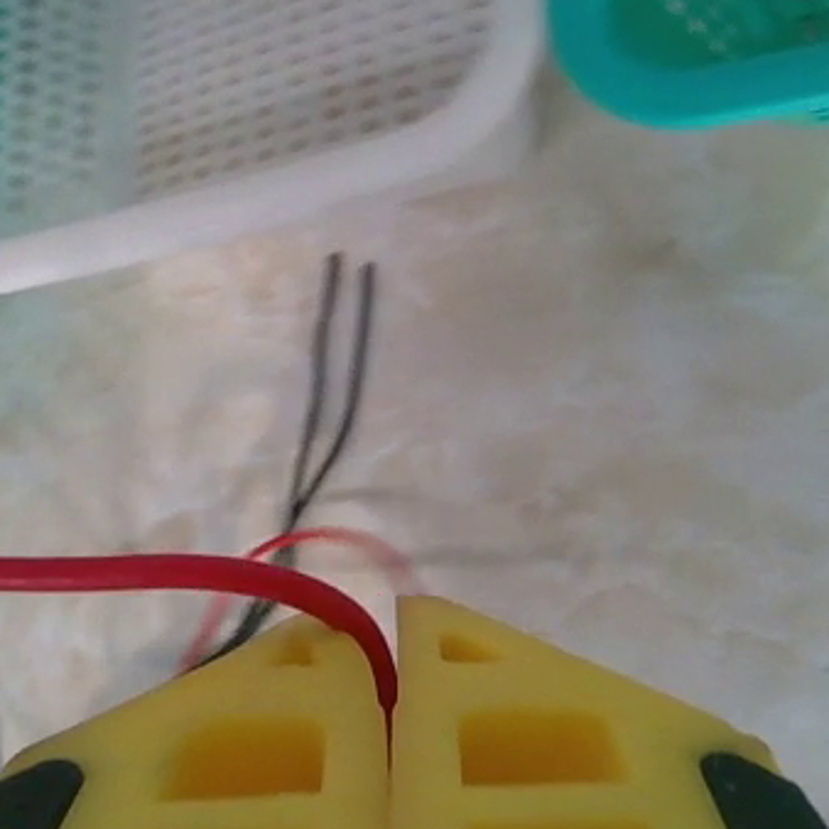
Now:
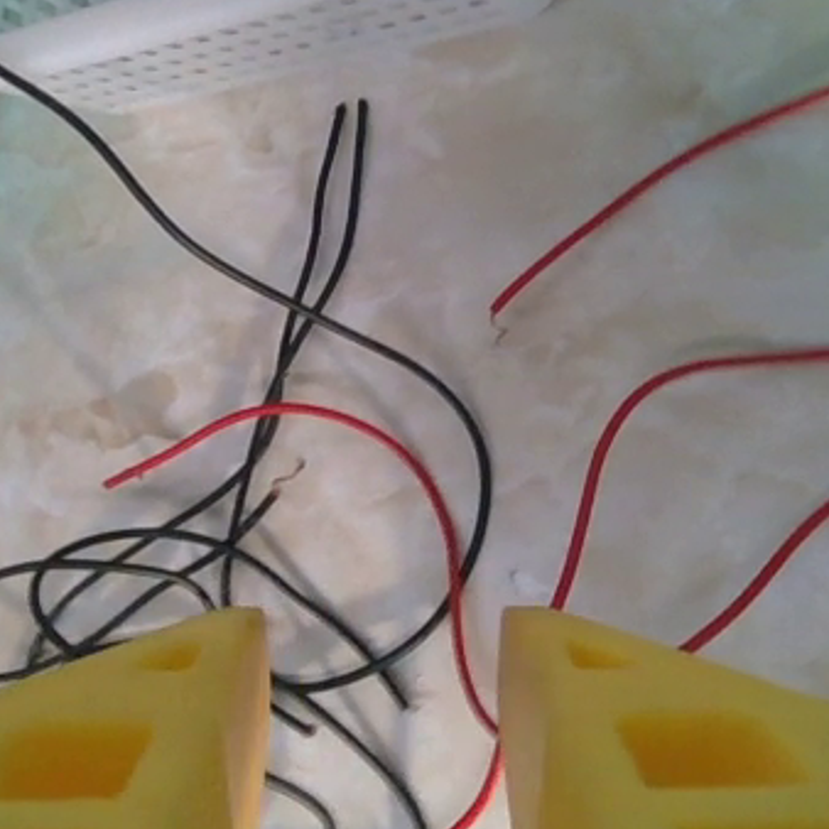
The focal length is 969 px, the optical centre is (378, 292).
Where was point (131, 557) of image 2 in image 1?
hidden
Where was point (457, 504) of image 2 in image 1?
hidden
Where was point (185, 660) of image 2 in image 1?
on the gripper
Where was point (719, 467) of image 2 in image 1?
[708, 626]
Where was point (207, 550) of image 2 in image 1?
hidden
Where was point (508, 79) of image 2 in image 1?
[492, 230]
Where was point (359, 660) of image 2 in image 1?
hidden
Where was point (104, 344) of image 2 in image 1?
[128, 487]
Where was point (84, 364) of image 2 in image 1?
[111, 506]
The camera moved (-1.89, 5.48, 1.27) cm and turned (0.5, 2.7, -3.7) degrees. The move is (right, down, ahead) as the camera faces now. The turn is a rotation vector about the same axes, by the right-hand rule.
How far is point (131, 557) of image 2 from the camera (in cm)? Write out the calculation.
Match in image 1: hidden, so can't triangulate
Depth: about 34.0 cm
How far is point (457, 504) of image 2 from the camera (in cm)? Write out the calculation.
Match in image 1: hidden, so can't triangulate
Depth: about 29.4 cm
